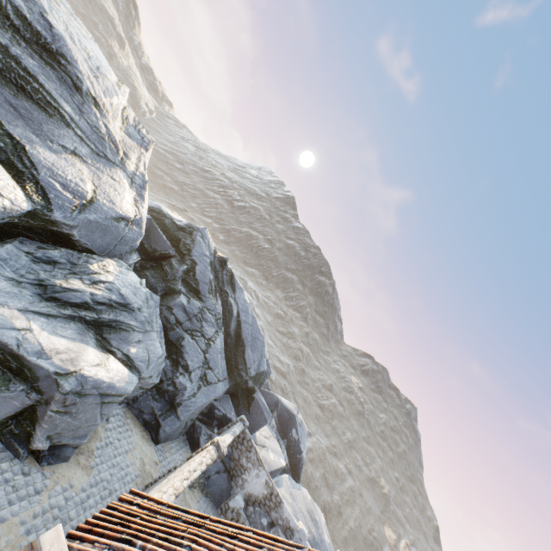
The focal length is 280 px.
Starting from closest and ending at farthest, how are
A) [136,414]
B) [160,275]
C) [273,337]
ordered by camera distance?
[136,414], [160,275], [273,337]

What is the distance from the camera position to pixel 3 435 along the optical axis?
6918 mm

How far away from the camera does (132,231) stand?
40.2 ft

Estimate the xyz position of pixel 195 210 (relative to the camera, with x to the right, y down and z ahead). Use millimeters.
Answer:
(-23156, -18698, 79250)

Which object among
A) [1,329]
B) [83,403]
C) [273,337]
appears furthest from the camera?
[273,337]

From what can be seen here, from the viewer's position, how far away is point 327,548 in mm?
20141

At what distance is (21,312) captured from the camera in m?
7.51

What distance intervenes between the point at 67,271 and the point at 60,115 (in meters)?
5.77

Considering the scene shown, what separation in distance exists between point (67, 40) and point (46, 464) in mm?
14782

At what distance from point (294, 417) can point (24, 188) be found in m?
25.1

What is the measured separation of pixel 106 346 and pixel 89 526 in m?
6.07

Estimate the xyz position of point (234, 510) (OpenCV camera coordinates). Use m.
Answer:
(-2.16, 12.40, 14.56)

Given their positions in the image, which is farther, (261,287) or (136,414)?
(261,287)

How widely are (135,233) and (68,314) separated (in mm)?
5072

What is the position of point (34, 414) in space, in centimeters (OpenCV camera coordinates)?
(-619, 357, 707)

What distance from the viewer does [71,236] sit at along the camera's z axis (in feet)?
30.9

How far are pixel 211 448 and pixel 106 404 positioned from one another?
14.0 feet

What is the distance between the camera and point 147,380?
1098cm

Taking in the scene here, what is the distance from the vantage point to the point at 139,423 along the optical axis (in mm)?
12539

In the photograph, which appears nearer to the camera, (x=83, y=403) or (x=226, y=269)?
(x=83, y=403)

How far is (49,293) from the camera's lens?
8.49m

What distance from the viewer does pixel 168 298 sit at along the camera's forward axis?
1544 cm
